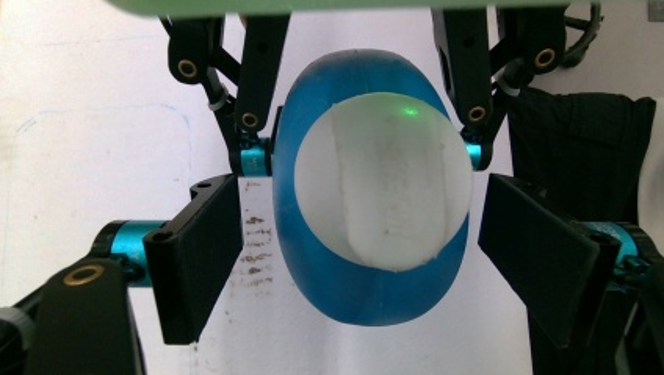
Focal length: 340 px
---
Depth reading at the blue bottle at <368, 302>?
116 millimetres

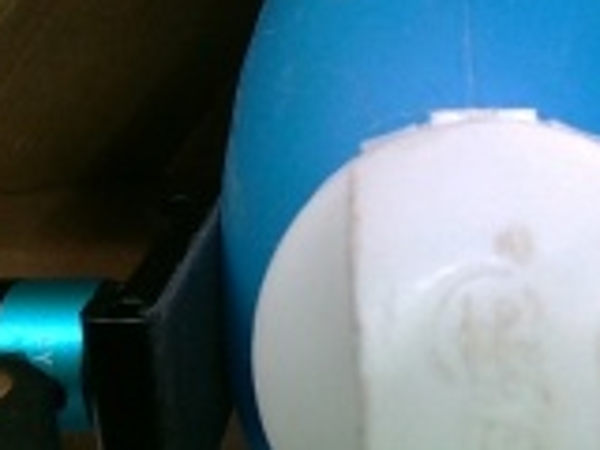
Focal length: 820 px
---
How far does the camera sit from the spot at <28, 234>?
151 millimetres

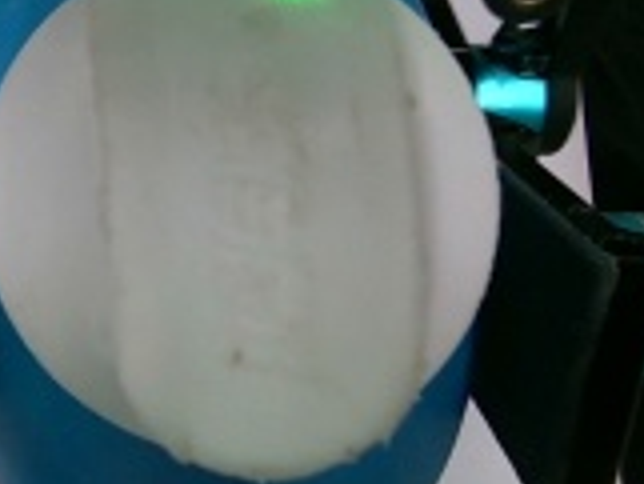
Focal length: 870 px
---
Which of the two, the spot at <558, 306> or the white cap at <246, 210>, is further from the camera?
the spot at <558, 306>

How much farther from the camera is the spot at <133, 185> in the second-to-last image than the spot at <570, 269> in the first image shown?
145 millimetres

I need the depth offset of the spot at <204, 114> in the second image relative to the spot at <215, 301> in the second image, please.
143 millimetres

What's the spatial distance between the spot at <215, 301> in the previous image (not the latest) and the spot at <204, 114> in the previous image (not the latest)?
149 millimetres

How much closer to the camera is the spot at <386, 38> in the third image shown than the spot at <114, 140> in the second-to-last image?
116 millimetres

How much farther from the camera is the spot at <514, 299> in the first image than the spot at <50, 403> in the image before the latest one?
225 millimetres

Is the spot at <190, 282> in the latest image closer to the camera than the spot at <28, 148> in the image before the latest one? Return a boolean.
true

